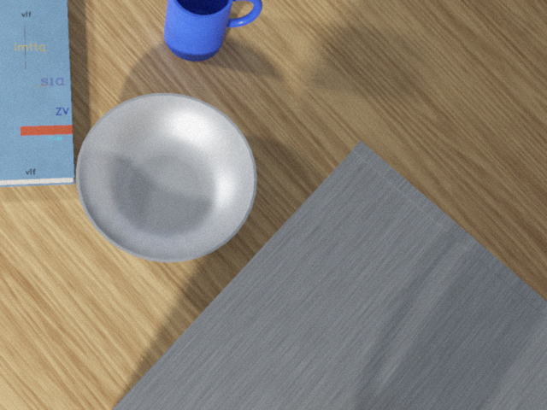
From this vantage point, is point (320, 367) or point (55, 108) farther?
point (55, 108)

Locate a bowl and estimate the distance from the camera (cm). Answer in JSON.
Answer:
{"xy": [166, 178], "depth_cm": 104.2}

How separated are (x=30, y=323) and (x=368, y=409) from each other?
404 mm

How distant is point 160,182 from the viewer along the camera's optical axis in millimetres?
1039

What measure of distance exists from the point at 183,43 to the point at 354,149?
343 mm

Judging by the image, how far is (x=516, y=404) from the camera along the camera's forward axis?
0.744 m

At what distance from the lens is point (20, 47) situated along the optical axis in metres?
1.043

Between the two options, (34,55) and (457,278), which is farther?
(34,55)

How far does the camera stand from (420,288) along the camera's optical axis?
76.1cm

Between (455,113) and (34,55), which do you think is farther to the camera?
(455,113)

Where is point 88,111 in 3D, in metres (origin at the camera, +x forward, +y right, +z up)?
(1.055, -0.201, 0.102)

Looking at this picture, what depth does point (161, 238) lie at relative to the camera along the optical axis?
1.015 metres

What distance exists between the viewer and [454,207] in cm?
109.1

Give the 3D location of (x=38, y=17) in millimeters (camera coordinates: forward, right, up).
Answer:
(1058, -255, 204)

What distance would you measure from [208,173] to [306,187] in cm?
10.9

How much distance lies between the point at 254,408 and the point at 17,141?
447 millimetres

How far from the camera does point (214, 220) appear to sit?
1.026 metres

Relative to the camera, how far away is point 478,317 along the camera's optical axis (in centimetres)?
76.1
